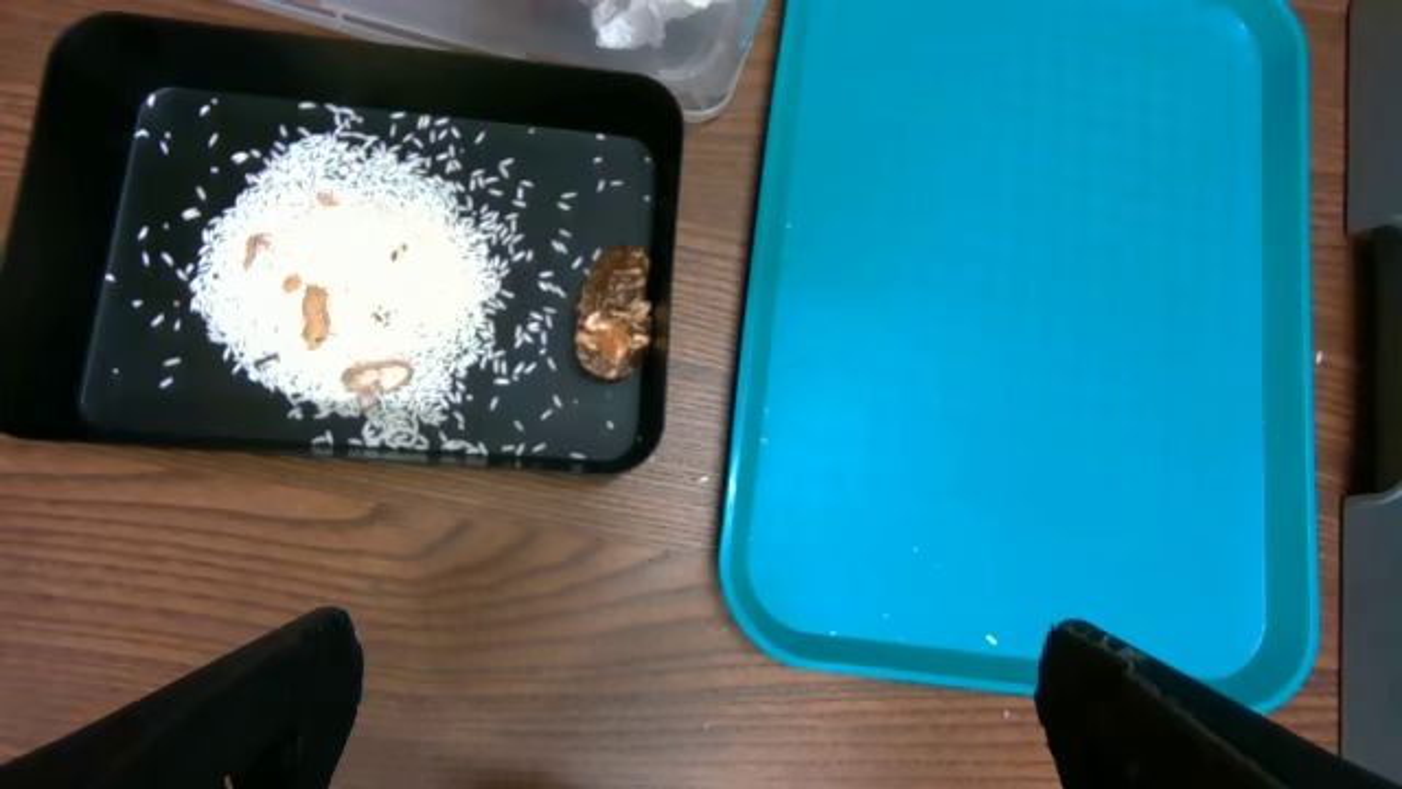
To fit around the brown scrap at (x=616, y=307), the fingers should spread 3.2 cm.
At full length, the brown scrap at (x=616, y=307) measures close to 6.0 cm.
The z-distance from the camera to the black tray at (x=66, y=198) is 30.1 cm.
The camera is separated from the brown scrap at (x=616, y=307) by 32.2 cm.
